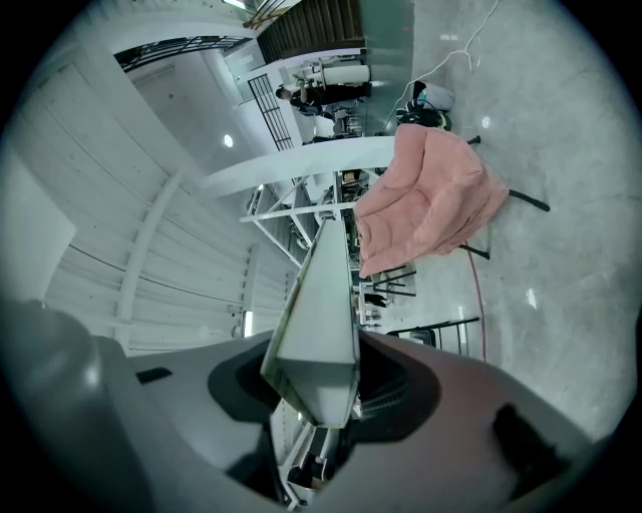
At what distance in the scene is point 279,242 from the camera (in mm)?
2008

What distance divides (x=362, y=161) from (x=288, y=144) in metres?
6.651

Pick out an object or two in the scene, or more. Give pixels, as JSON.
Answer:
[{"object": "book", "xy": [324, 300]}, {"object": "pink seat", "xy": [430, 195]}]

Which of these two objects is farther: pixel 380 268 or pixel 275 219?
pixel 275 219

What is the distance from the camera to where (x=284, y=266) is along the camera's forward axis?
4.629m

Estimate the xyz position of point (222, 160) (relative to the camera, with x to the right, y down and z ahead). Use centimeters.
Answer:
(-355.3, -336.3, 417.1)

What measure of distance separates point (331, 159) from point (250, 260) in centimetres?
248.5

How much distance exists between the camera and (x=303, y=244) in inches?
92.77

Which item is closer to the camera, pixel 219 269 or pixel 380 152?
pixel 380 152

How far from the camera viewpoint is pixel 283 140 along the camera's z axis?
19.195 feet

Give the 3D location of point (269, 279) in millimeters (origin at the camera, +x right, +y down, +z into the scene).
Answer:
(-1406, 569, 3741)

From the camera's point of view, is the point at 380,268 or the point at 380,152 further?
the point at 380,152

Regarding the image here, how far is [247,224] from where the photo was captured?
8.494 feet

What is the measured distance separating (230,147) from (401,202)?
670.6cm

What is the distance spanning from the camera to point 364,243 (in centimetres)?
100.6

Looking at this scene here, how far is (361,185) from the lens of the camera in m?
2.112

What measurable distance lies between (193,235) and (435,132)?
267.1 cm

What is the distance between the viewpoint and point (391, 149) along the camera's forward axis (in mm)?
1190
